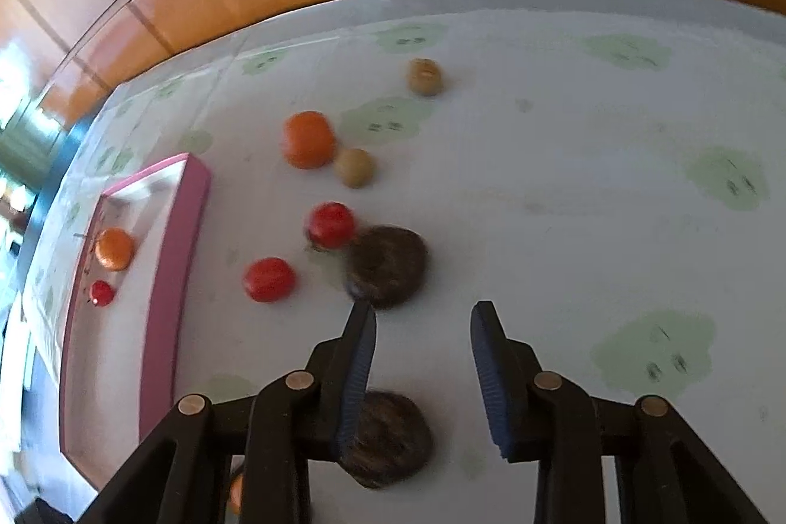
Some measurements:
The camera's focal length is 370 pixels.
Q: Does the small tan round fruit at <352, 162> stretch wider than 10 millimeters?
A: yes
Q: please estimate depth for the smaller orange at <112, 245>
(in millimeters) Digits only.
A: 237
